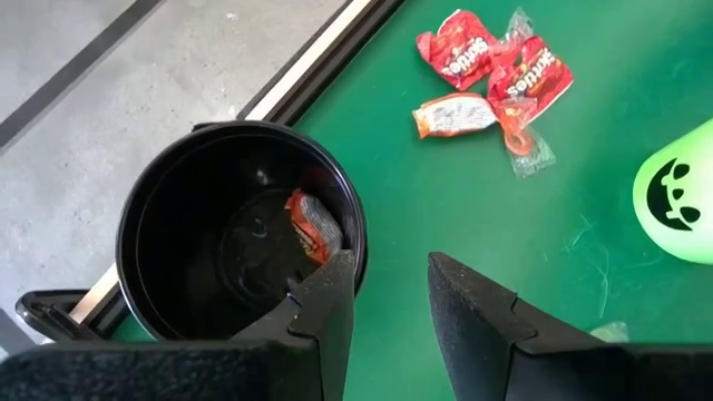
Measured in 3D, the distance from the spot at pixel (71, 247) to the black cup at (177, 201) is 121.8 cm.
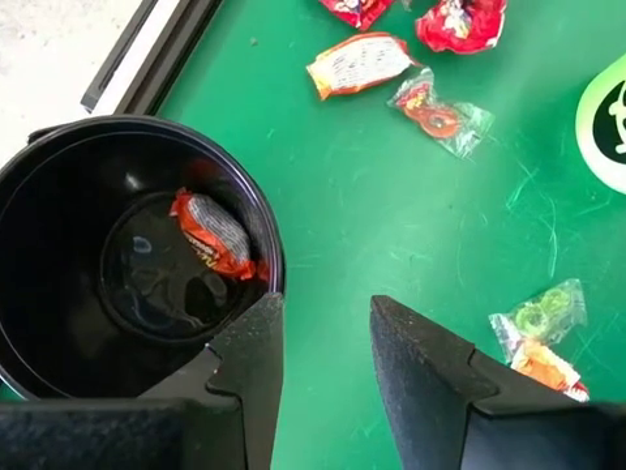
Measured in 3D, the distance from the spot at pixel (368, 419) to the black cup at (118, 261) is 21.7 cm.
